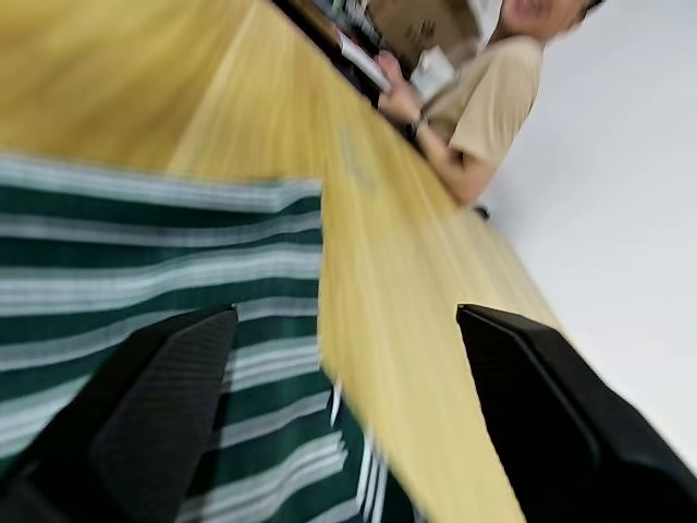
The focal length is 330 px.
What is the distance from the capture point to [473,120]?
78.4 cm

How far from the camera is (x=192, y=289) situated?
13.3 cm

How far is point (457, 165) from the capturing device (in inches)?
31.35

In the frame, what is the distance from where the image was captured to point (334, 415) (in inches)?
5.88

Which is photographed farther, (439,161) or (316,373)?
(439,161)

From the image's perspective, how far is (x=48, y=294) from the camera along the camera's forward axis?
0.102 metres

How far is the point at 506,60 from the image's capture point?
0.768 m

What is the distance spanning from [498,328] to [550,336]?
0.42 inches

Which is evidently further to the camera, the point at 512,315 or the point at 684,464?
the point at 512,315

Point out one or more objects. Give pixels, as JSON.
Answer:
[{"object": "striped cloth", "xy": [130, 282]}]

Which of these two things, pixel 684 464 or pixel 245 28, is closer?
pixel 684 464

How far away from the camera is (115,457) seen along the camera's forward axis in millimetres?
53

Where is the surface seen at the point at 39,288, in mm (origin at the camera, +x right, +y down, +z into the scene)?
(-95, 2, 101)

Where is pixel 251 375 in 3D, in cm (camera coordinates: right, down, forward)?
(-3.8, 3.7, 12.9)

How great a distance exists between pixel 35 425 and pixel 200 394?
0.166 feet

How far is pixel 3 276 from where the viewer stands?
9.6cm

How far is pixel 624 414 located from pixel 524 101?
923 mm
